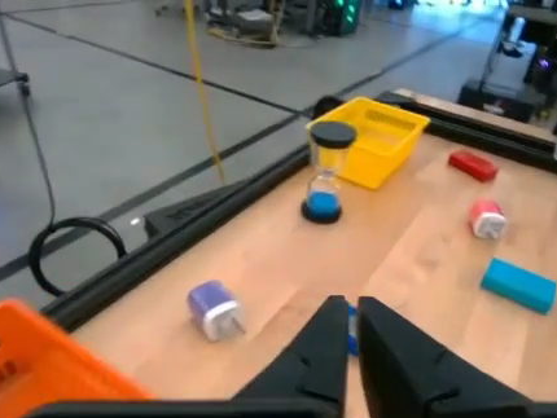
Which way does the orange tray at 5,366 have to go in the picture to reach the blue block at 509,280? Up or down?
up
which way must the orange tray at 5,366 travel sideways to end up centred in the photo?
right
Moving the gripper 12 cm ahead, are its fingertips carried past the blue block at 509,280?
no
Taking the blue block at 509,280 as the fixed target, in which direction, right or left, must the orange tray at 5,366 travel within the frame?
right
Will the fingertips go beyond the orange tray at 5,366 if the gripper is pushed forward 30 cm?
yes
